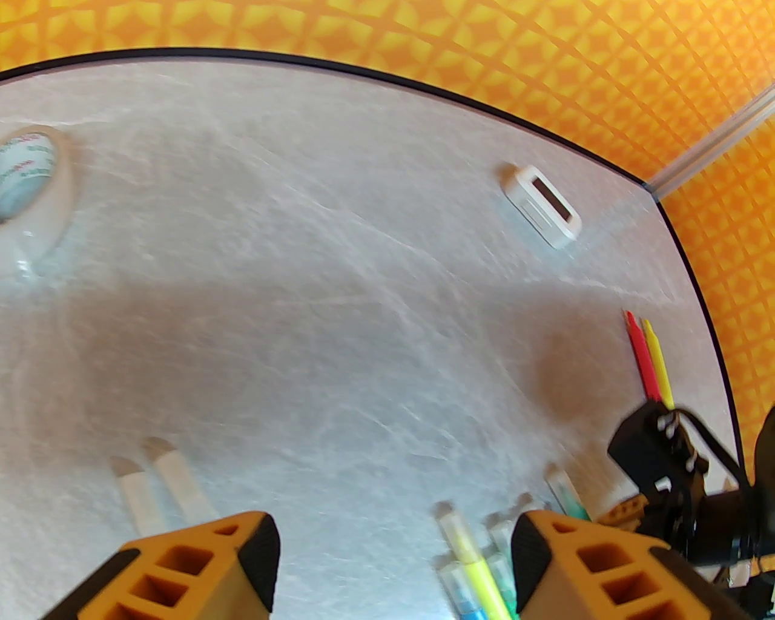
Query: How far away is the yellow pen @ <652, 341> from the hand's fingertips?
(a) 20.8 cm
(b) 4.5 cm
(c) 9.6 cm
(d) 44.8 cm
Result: d
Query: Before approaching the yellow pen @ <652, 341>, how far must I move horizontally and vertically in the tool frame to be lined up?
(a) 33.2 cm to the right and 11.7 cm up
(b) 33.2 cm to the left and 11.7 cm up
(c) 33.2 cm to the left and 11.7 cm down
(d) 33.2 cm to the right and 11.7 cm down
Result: d
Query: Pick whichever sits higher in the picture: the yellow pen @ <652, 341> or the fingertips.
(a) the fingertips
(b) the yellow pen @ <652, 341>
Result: b
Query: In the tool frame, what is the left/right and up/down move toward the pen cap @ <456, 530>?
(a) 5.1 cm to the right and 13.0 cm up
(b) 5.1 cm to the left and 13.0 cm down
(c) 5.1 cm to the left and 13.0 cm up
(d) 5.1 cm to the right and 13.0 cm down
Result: d
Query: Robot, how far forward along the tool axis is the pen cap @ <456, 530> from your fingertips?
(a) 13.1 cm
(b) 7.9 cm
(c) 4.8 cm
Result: b
